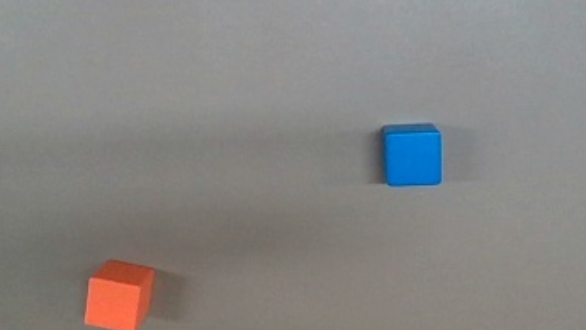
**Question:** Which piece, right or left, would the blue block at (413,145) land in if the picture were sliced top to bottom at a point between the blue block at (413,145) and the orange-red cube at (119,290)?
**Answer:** right

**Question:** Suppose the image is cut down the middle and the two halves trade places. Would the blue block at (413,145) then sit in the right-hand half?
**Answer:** no

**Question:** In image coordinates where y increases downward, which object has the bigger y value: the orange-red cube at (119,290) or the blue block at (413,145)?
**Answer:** the orange-red cube

